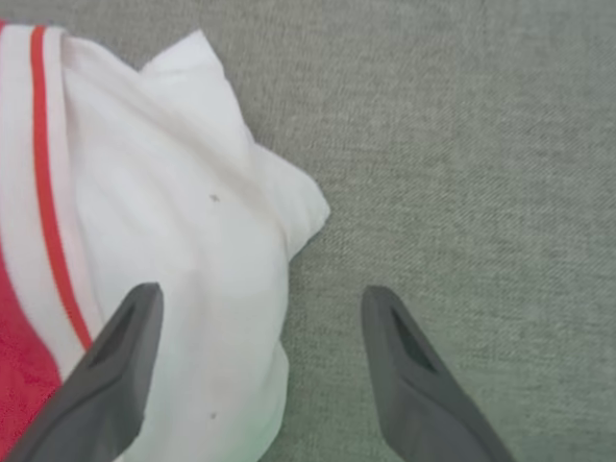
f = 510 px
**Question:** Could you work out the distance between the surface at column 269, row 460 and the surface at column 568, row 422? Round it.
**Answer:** About 7 cm, straight-line.

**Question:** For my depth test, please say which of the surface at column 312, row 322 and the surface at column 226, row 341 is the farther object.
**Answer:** The surface at column 312, row 322 is the farther one.

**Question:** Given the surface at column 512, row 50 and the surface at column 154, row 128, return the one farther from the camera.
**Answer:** The surface at column 512, row 50 is farther.

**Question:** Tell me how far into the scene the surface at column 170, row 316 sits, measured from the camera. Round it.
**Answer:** It's 12 cm away.

